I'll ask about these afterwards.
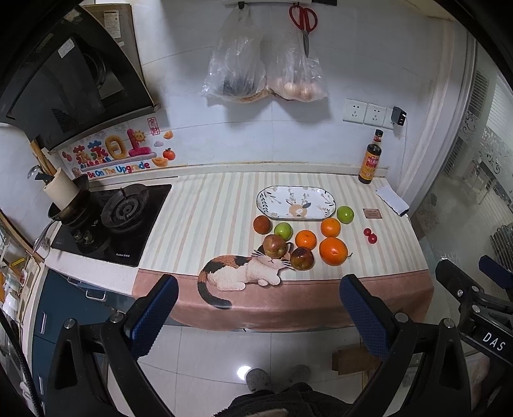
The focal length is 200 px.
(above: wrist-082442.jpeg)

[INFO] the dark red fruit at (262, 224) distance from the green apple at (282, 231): 66 mm
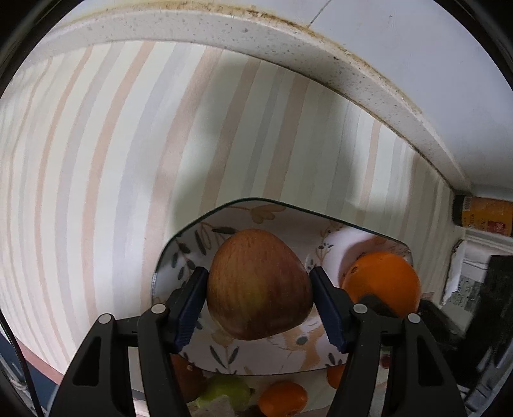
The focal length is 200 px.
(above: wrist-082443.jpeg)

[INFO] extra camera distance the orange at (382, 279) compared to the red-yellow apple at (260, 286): 28 mm
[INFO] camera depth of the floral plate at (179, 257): 116 mm
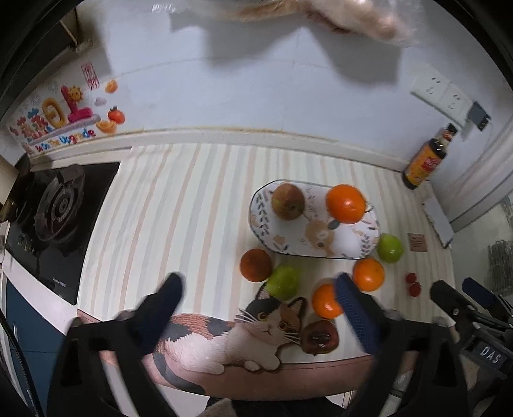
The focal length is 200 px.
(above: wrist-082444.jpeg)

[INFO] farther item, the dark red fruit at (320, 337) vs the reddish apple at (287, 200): The reddish apple
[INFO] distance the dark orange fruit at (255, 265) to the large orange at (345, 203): 190 mm
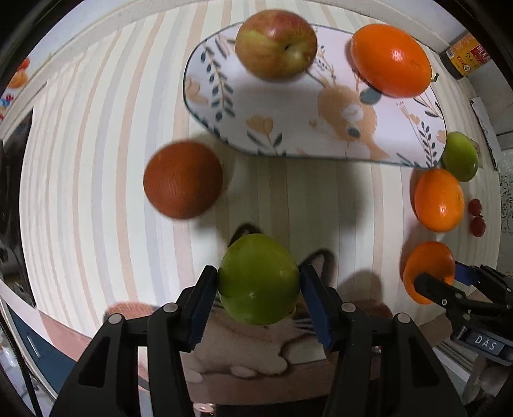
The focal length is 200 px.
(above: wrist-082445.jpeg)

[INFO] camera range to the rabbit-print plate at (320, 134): 140 mm
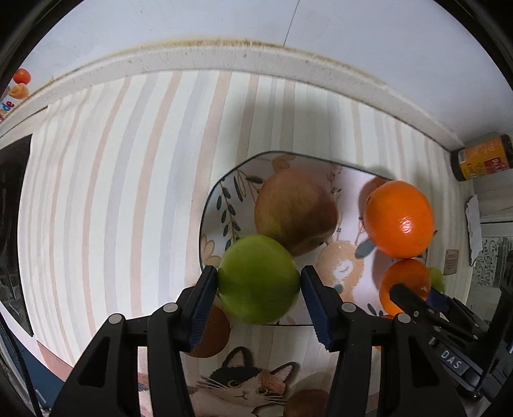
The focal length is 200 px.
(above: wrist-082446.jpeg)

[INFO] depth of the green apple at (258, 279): 104 mm
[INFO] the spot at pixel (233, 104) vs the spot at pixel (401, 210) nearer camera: The spot at pixel (401, 210)
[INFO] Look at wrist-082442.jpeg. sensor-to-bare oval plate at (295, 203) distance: 669 mm
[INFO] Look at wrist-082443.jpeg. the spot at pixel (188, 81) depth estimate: 118 mm
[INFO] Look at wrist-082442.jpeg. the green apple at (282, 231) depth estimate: 554 mm
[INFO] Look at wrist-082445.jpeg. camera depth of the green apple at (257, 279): 102 mm
